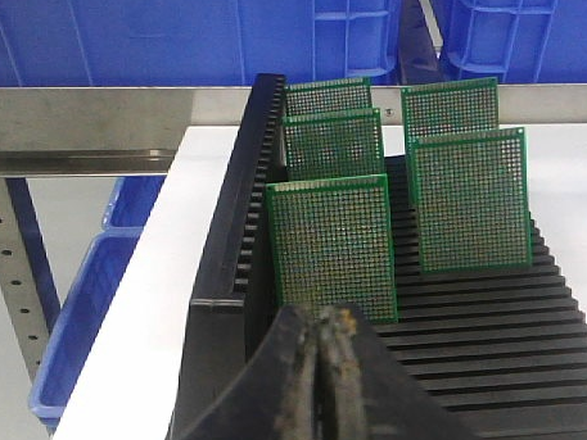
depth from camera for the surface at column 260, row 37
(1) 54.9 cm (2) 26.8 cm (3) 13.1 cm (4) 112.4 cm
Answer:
(1)
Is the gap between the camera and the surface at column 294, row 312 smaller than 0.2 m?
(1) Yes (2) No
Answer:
(1)
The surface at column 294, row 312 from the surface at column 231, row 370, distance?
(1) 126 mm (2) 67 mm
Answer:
(1)
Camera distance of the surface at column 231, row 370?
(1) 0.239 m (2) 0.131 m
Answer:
(1)
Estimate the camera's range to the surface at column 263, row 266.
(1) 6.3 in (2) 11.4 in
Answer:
(2)
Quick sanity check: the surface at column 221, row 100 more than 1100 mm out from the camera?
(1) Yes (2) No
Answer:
(2)
